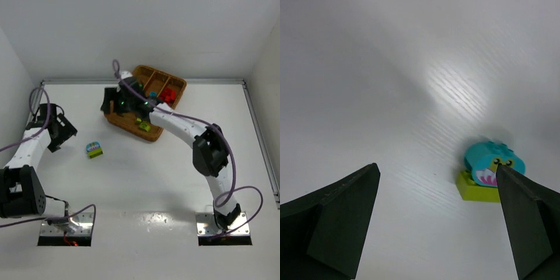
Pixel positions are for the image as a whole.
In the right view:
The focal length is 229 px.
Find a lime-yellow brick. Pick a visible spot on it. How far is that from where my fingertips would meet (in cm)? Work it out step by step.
Where the fingertips would meet: at (436, 168), depth ≈ 14.9 cm
Lime-yellow brick: at (477, 189), depth ≈ 24.7 cm
Ahead = object depth − fingertip depth = 24.7 − 14.9 = 9.8 cm
Right of the fingertips ≈ 3.9 cm
Down from the fingertips ≈ 3.4 cm
Straight-line distance = √(ahead² + right² + down²) = √(9.8² + 3.9² + 3.4²) = 11.1 cm
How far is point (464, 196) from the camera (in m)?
0.248
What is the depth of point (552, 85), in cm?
25.4
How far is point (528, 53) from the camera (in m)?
0.235
